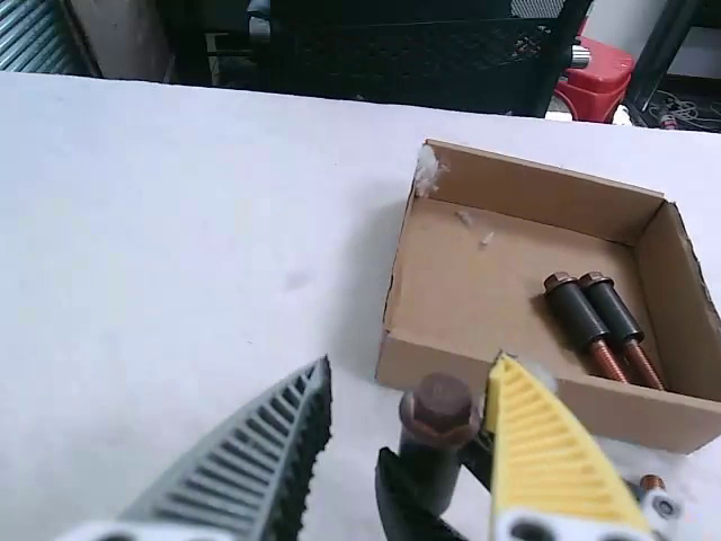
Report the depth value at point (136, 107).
13.8 inches
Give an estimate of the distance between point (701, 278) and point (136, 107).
14.0 inches
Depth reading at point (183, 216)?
11.5 inches
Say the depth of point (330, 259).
11.4 inches
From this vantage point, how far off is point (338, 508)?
8.0 inches
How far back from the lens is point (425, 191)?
12.1 inches
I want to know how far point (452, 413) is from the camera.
5.1 inches
